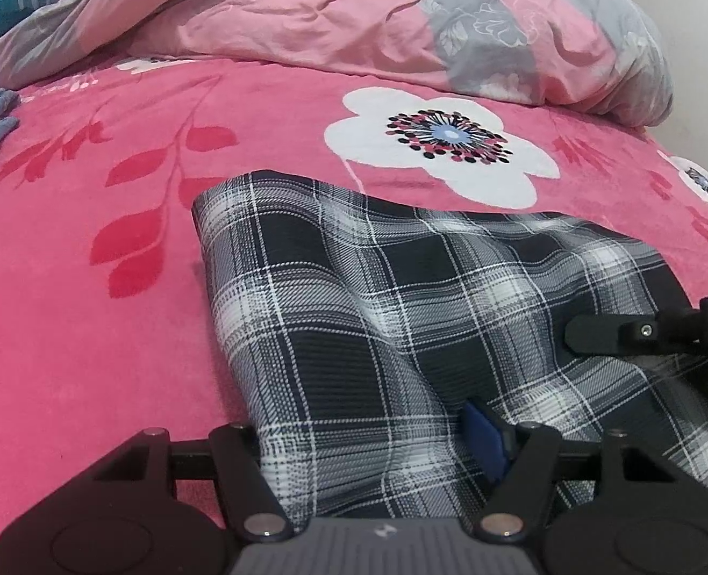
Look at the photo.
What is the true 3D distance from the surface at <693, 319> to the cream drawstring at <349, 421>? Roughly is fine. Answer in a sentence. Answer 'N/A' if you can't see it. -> N/A
Need the farther of the surface at <202, 458> and the surface at <689, 502> from the camera. Answer in a sentence. -> Depth comparison of the surface at <202, 458> and the surface at <689, 502>: the farther is the surface at <202, 458>.
farther from camera: the pink flowered blanket at <58, 323> than the surface at <326, 297>? Write 1 for yes and 0 for no. Answer 'N/A' if you can't see it. -> 1
how far apart the surface at <222, 220> and the black-and-white plaid garment at <408, 296>
Roughly is fine. Answer in a sentence. Answer 'N/A' if you can't see it. -> From the surface at <222, 220> to the black-and-white plaid garment at <408, 296> it is 3 in.
